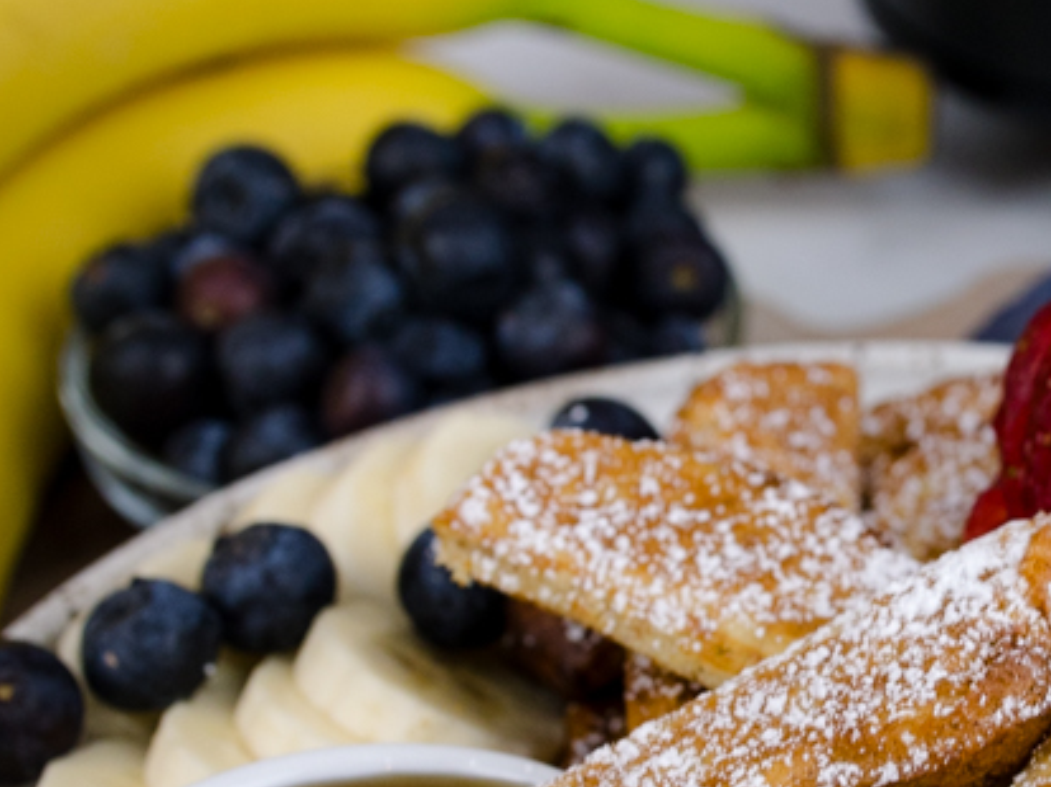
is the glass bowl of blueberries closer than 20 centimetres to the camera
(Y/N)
N
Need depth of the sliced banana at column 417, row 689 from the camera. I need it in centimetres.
approximately 38.1 centimetres
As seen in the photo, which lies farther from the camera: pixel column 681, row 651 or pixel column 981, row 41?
pixel column 981, row 41
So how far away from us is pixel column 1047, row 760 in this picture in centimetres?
approximately 33.3 centimetres
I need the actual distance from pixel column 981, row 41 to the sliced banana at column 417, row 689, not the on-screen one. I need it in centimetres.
approximately 17.5 centimetres
